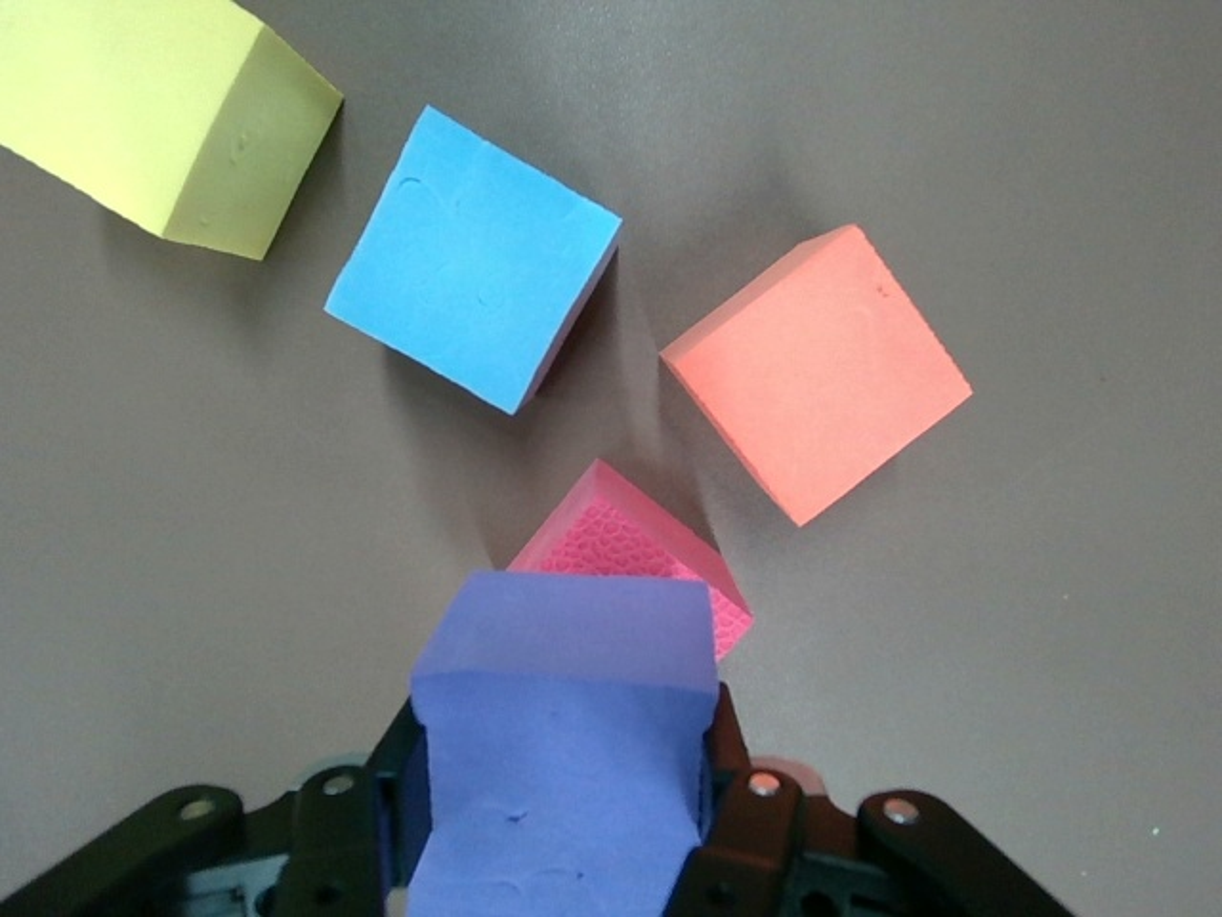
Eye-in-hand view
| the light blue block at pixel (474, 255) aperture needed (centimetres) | 6 |
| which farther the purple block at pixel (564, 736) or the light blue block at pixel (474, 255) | light blue block |
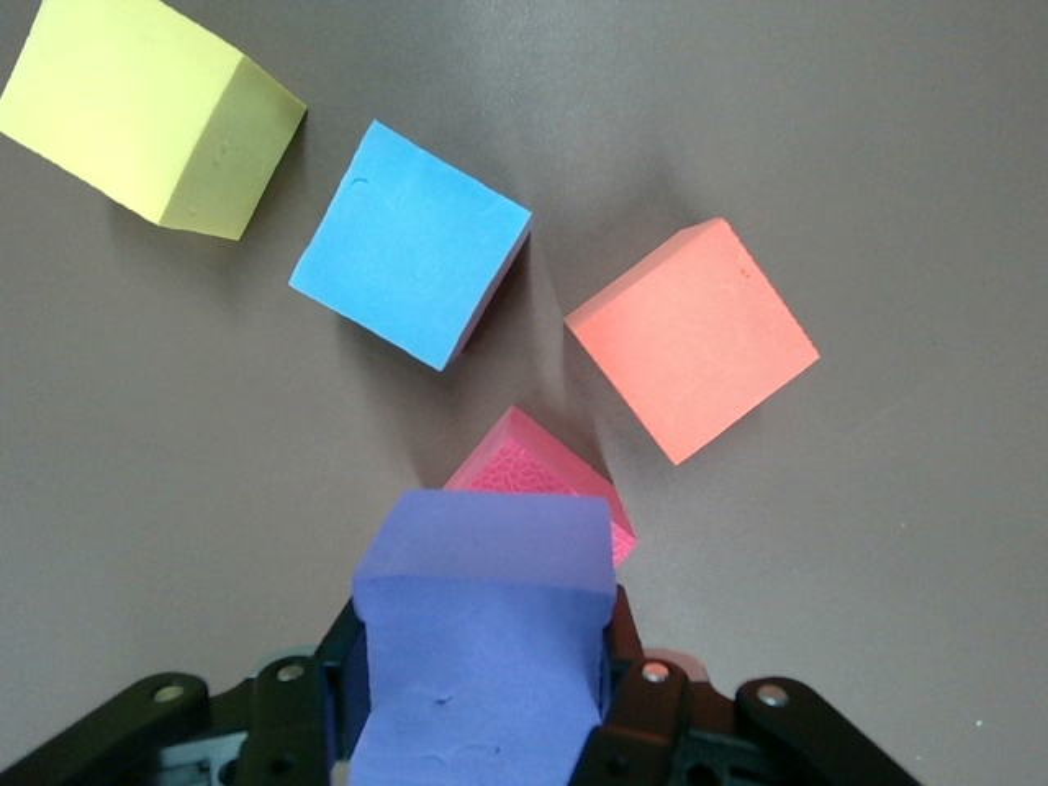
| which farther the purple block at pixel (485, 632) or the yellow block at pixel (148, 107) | yellow block |
